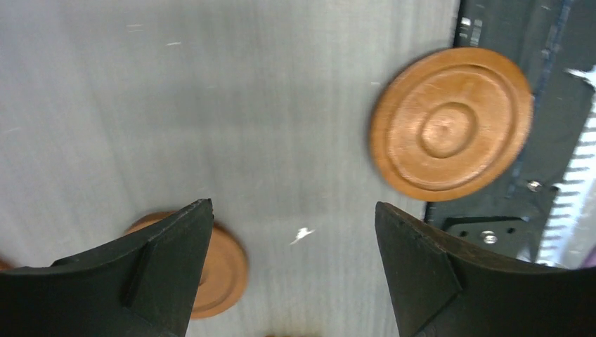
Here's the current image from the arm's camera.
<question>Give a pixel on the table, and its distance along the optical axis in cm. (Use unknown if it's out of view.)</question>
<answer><211, 105>, 20.2 cm</answer>
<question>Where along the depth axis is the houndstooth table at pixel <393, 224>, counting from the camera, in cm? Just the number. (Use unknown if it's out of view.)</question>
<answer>unknown</answer>
